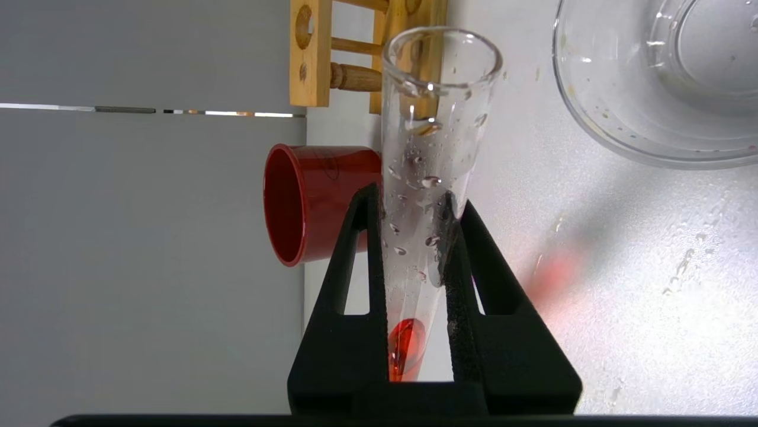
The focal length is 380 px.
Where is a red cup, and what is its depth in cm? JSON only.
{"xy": [314, 175], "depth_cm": 23.0}
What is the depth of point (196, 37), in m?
0.36
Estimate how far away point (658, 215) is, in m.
0.15
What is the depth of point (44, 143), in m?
0.33
